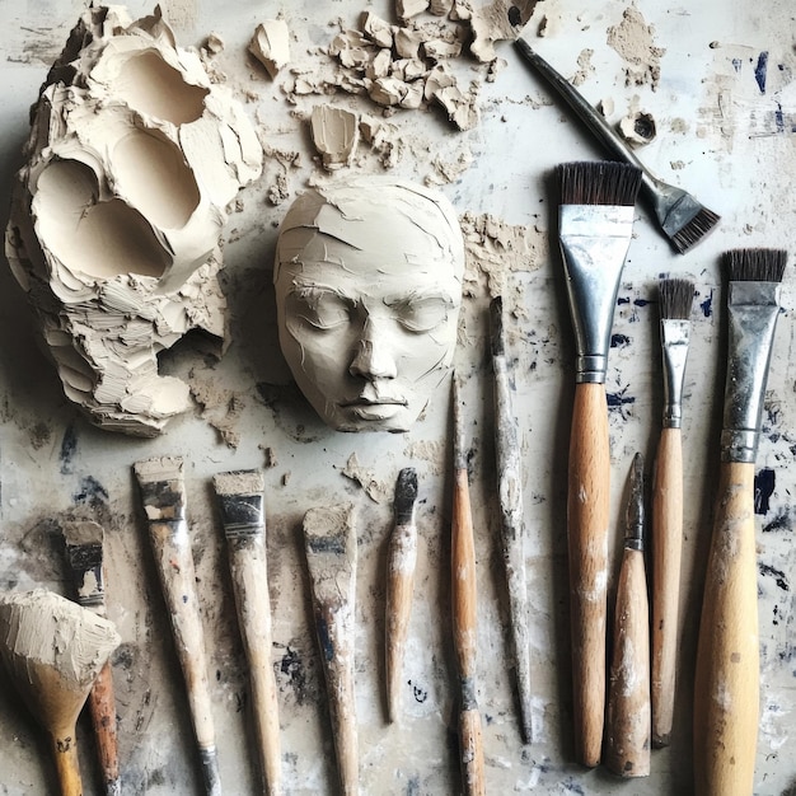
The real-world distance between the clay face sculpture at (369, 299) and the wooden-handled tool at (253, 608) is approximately 0.135 m.
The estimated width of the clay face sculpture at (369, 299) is 0.070 m.
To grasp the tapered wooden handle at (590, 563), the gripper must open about 0.014 m.
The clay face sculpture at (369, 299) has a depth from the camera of 0.559 m.
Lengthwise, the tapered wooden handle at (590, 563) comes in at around 0.153 m.
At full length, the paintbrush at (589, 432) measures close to 0.243 m.
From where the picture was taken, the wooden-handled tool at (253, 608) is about 0.594 m away.
